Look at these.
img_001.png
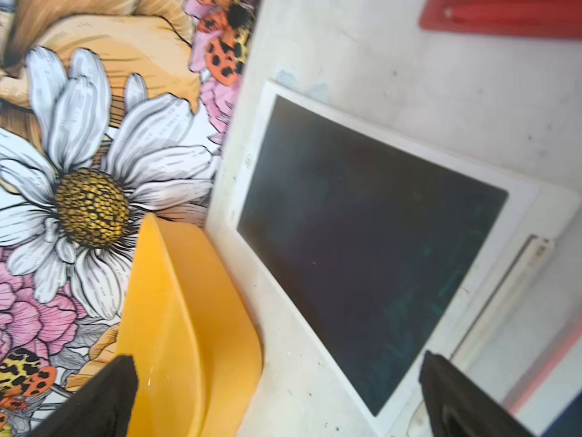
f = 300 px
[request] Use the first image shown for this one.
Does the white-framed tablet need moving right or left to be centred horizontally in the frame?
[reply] left
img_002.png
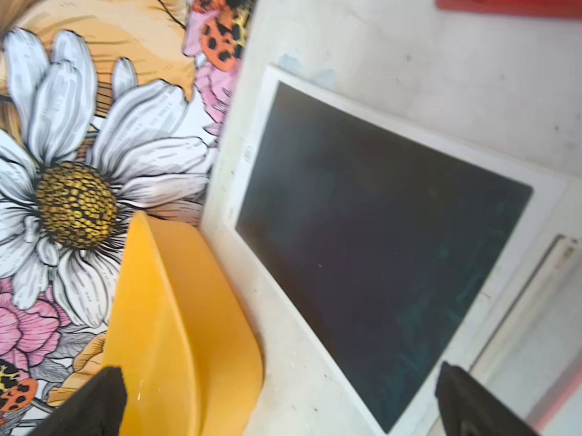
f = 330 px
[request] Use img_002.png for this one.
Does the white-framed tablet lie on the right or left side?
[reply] right
